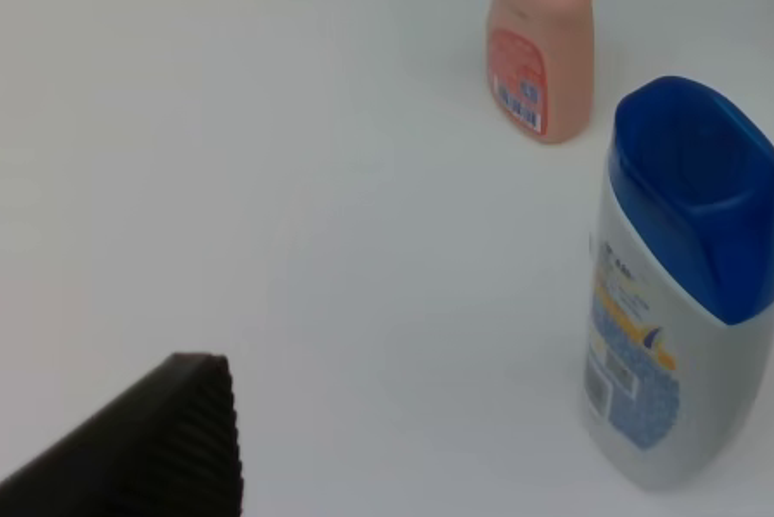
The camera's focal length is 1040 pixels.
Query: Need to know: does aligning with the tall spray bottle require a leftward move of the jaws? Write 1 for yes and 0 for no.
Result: 0
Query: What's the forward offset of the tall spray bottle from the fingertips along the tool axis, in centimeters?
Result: 12.4 centimeters
